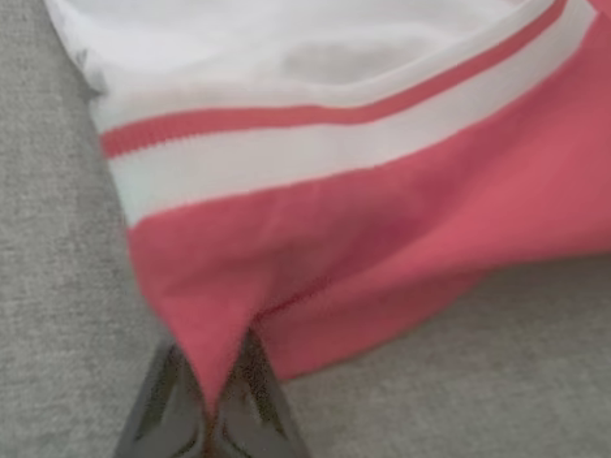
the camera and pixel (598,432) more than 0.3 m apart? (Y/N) N.
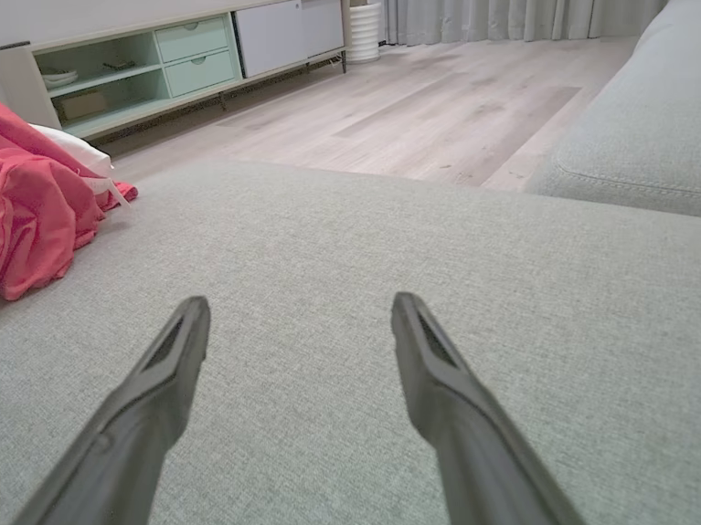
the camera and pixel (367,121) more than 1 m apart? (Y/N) Y.
